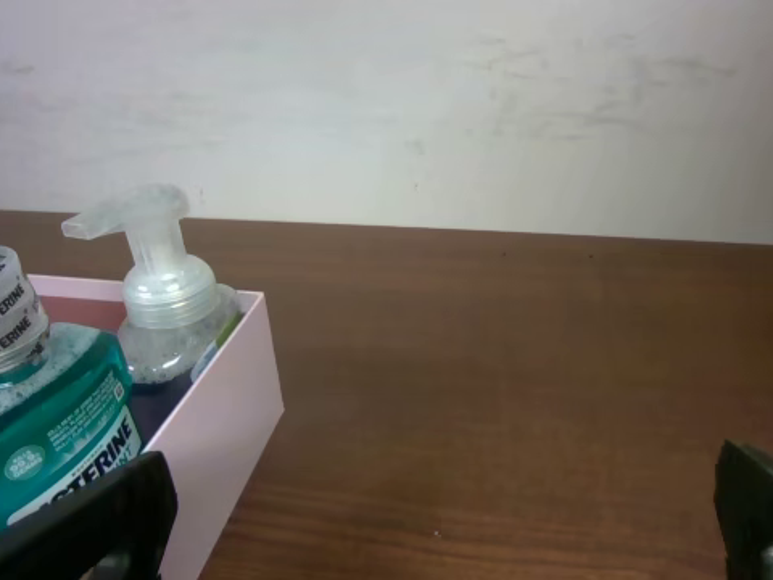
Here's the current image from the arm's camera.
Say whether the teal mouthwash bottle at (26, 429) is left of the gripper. Yes.
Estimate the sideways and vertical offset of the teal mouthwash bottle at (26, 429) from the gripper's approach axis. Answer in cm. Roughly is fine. Shift 13 cm to the left and 4 cm down.
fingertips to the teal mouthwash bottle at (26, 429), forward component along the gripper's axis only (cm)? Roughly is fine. I'd say 6 cm.
